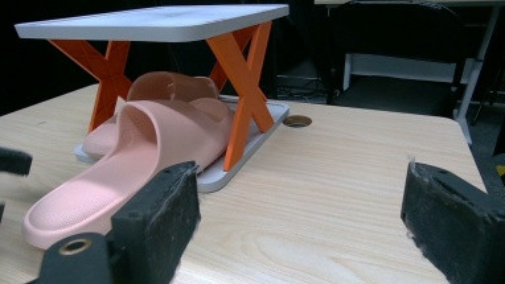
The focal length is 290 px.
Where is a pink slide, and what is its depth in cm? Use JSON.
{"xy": [172, 131], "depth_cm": 29.2}
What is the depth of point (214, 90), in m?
0.517
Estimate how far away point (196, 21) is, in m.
0.257
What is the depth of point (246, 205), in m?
0.306
